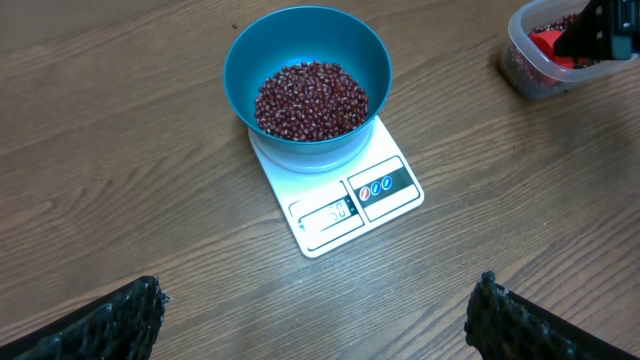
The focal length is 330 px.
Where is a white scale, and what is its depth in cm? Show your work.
Position in the image: (345, 190)
Endpoints: (276, 196), (392, 139)
Span in the image = √((392 - 276)² + (196 - 139)²) = 129 px
Actual span ≈ 15.1 cm
Distance from the camera = focal length · actual span / span in the image = 330 · 15.1 / 129 = 38.6 cm
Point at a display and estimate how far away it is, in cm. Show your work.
Position in the image: (334, 213)
Endpoints: (304, 227), (347, 206)
Span in the image = √((347 - 304)² + (227 - 206)²) = 48 px
Actual span ≈ 5.1 cm
Distance from the camera = focal length · actual span / span in the image = 330 · 5.1 / 48 = 35.1 cm
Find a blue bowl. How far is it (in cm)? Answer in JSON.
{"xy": [301, 34], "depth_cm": 37.4}
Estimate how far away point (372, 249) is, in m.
0.361
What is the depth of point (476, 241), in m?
0.364
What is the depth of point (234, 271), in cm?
35.2
